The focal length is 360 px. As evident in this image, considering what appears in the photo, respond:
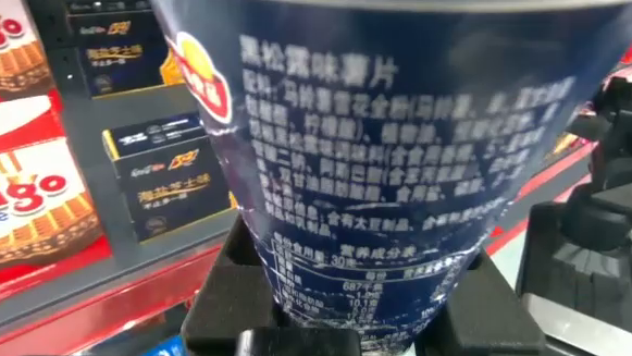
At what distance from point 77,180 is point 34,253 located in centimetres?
6.5

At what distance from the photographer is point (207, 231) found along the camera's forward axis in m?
0.334

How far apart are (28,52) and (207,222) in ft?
0.792

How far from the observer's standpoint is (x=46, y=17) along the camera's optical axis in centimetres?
36.9

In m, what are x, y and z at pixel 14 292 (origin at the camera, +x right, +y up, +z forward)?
(-0.219, -0.083, 0.255)

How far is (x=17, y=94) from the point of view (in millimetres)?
352

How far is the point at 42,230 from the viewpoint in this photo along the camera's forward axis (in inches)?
9.32

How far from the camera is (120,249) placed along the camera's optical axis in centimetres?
30.2

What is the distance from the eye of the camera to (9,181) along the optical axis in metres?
0.202

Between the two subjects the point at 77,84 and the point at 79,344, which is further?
the point at 77,84

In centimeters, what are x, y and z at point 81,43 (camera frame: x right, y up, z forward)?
(-25.1, 14.4, 37.7)

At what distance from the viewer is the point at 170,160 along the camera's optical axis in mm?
280

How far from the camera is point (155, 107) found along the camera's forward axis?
44.5 centimetres

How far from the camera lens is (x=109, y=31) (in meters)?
0.385

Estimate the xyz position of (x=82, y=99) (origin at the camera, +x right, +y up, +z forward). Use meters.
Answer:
(-0.277, 0.093, 0.417)

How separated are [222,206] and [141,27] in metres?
0.236

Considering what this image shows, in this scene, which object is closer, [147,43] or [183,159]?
[183,159]

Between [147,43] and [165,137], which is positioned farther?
[147,43]

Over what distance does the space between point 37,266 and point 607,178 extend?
611 millimetres

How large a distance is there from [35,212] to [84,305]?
88mm
